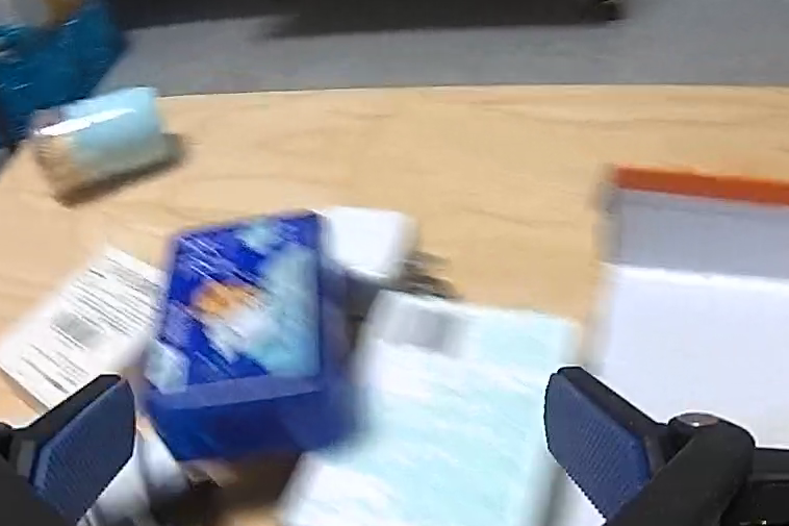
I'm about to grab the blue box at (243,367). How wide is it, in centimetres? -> 6 centimetres
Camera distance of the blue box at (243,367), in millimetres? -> 212 millimetres
